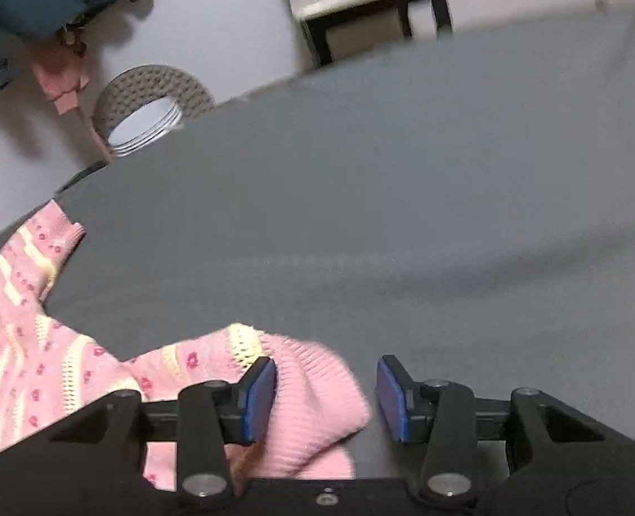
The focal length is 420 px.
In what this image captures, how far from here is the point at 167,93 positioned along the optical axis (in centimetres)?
137.0

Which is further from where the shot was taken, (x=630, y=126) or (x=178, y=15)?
(x=178, y=15)

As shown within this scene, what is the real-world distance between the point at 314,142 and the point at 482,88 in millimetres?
125

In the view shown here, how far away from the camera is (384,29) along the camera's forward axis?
4.296 feet

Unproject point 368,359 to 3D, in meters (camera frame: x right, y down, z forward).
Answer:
(0.020, 0.039, 0.158)

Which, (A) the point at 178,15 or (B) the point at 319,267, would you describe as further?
(A) the point at 178,15

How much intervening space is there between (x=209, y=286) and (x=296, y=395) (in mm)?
111

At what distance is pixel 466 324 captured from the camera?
0.155 m

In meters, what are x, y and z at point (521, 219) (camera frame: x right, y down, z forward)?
(0.095, -0.019, 0.178)

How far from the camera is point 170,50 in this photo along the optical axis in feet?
4.298

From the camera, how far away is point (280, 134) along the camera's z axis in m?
0.297

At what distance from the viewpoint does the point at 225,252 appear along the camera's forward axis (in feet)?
0.758

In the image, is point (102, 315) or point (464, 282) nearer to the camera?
point (464, 282)

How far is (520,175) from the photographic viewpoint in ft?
0.644

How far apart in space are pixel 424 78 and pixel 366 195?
0.441 ft

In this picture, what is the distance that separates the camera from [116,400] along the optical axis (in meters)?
0.080

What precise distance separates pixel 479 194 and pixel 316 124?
0.138m

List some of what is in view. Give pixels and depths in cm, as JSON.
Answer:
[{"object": "ribbed pink cuff", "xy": [315, 412], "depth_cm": 12.0}]
